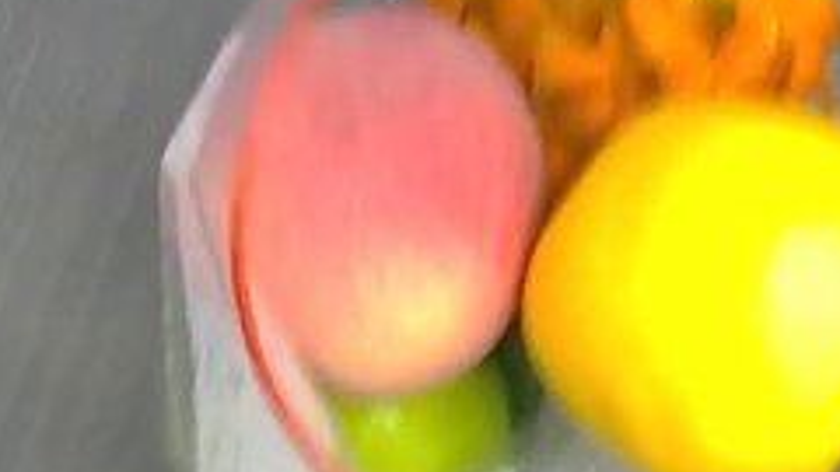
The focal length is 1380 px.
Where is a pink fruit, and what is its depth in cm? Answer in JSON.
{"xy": [393, 159], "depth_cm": 25.0}
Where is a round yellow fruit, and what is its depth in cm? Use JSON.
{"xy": [743, 270], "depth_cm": 23.4}
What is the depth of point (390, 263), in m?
0.249
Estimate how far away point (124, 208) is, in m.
0.421
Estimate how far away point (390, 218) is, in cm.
24.9
